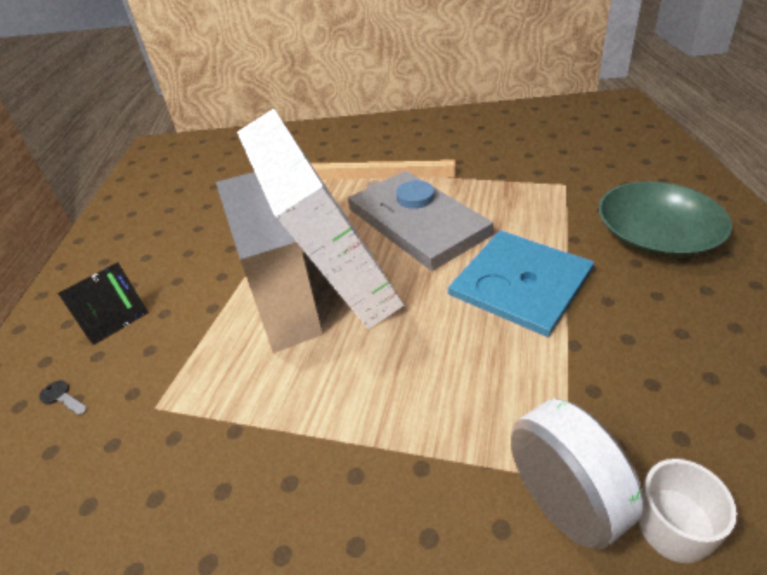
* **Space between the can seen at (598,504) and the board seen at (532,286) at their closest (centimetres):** 11
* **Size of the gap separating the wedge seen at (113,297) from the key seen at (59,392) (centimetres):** 4
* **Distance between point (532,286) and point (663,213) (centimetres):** 21
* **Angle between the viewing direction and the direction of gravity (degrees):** 47
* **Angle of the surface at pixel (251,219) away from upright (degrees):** 90
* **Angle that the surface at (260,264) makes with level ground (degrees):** 89
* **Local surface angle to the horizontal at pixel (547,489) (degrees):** 90
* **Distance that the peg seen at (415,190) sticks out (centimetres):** 1
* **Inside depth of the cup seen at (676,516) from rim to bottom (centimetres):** 3
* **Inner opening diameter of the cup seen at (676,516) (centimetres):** 5
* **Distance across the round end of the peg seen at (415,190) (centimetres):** 5
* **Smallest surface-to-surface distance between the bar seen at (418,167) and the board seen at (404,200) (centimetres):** 1
